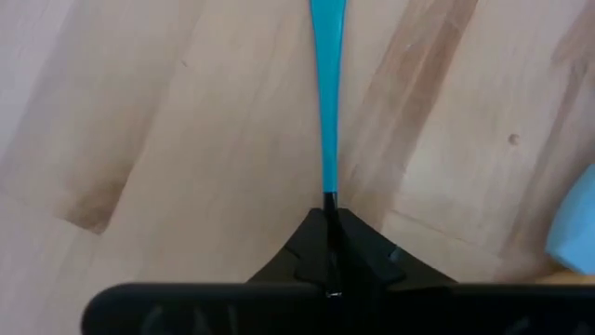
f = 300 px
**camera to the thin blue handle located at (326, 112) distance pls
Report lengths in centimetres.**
10.5 cm.

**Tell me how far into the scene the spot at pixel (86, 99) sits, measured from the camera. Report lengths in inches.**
4.2 in.

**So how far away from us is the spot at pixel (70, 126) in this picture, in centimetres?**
10.8 cm.

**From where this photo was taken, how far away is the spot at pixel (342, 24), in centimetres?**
10.5 cm.

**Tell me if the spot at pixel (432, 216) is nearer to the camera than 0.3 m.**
Yep.

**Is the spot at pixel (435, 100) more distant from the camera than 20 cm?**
Nope.

